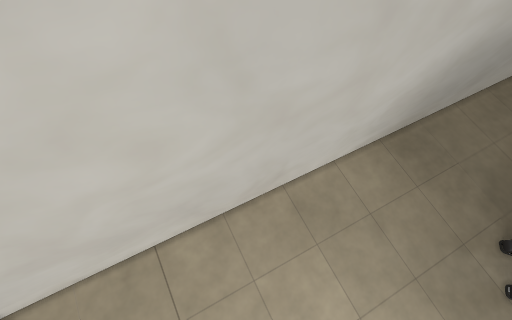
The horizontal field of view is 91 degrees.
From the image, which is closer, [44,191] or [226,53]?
[226,53]

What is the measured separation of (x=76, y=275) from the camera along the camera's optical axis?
129.8 centimetres

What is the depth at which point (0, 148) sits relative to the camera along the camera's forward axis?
1.537 ft

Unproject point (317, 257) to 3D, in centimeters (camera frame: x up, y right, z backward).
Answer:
(-60.7, 38.3, -157.4)

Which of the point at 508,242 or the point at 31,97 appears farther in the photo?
the point at 508,242

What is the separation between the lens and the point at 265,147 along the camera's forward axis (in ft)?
3.484

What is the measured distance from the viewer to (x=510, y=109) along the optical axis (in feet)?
7.504

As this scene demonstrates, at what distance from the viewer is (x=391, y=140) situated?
201.8 centimetres

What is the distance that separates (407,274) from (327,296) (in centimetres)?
54.1

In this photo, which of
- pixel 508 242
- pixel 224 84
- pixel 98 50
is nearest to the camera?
pixel 98 50

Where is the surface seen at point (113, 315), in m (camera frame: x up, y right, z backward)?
(-0.830, -0.761, -1.350)

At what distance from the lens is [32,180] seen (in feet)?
1.893

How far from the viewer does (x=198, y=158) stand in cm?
86.4

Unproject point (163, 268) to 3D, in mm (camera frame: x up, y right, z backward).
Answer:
(-631, -538, -1470)

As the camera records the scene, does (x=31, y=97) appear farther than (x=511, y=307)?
No

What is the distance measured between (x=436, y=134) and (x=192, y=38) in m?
2.280

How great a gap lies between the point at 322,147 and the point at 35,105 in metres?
1.283

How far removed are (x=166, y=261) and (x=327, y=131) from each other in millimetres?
1174

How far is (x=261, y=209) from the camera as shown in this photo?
167.6cm

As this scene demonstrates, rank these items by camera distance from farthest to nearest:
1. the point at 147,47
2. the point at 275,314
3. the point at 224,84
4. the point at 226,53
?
the point at 275,314
the point at 224,84
the point at 226,53
the point at 147,47

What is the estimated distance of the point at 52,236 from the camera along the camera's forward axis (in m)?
0.839

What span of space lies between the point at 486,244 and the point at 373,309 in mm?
952

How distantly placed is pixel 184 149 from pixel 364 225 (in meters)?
1.397
